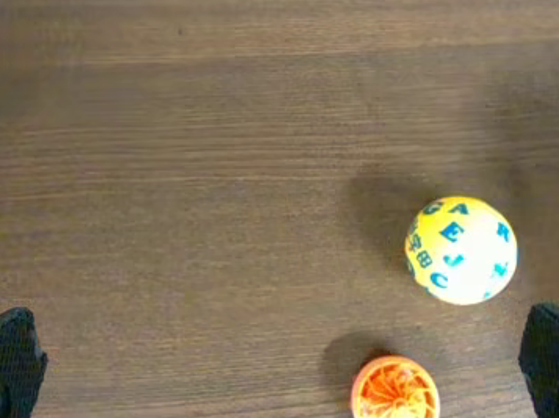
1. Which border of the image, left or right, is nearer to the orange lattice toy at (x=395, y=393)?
right
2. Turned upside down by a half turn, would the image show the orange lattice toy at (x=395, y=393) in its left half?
yes
